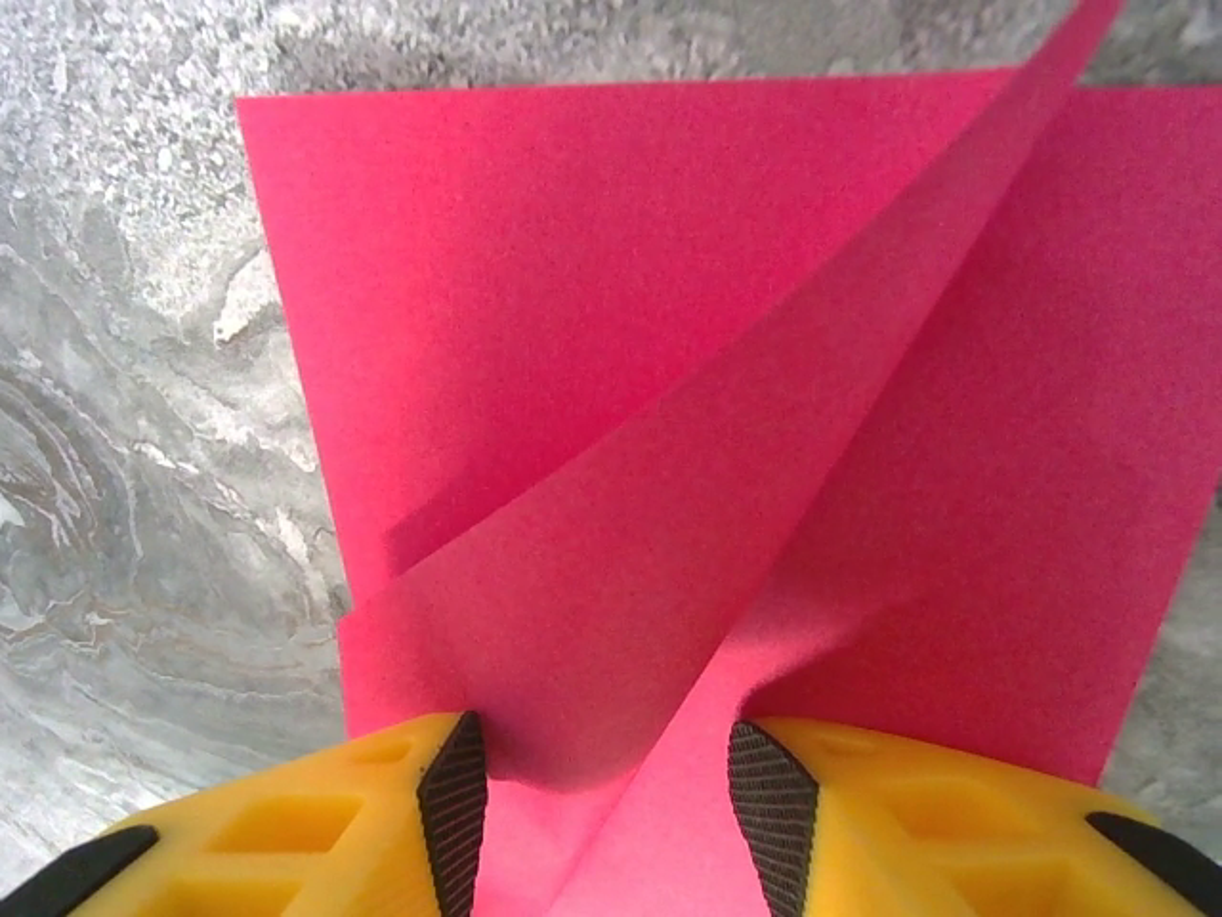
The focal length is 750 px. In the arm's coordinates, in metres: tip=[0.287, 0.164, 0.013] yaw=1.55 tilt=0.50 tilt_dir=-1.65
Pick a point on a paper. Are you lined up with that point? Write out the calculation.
Paper: at (791, 396)
Where the gripper would land: (621, 741)
Gap right in the picture ≈ 0.018 m
Gap up in the picture ≈ 0.048 m
Picture right, in the arm's axes = (cos(yaw), sin(yaw)) = (cos(1.55), sin(1.55)) = (0.021, 1.000)
Picture up, in the arm's axes = (-sin(yaw), cos(yaw)) = (-1.000, 0.021)
Move = gap right × picture right + gap up × picture up = 0.018 × (0.021, 1.000) + 0.048 × (-1.000, 0.021) = (-0.048, 0.019) m
New position = tip + move = (0.287, 0.164) + (-0.048, 0.019) = (0.239, 0.183) m
Length of the move = √((-0.048)² + 0.019²) = 0.052 m
Lined up (within 0.02 m)? 0.052 ≥ 0.02, so no
